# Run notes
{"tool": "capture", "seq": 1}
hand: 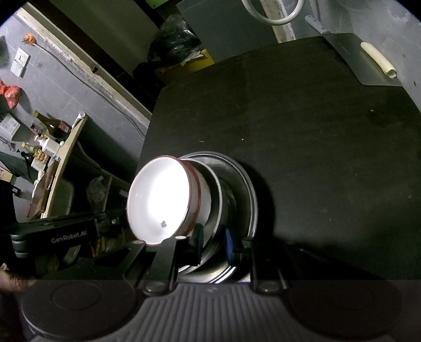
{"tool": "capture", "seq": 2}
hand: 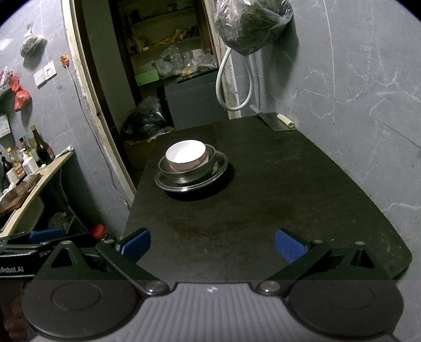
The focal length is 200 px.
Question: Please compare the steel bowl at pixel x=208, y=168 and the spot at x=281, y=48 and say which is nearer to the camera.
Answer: the steel bowl at pixel x=208, y=168

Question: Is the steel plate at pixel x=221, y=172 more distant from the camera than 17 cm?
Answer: yes

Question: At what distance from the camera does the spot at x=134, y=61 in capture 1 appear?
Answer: 146 cm

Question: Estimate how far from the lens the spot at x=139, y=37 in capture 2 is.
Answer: 154 cm

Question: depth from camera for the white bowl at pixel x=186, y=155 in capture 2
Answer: 41 cm

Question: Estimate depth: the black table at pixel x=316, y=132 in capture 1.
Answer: 22 cm

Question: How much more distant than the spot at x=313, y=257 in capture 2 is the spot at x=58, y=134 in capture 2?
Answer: 79 cm

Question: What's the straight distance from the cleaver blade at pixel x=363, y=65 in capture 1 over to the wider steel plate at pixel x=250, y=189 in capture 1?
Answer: 30 cm

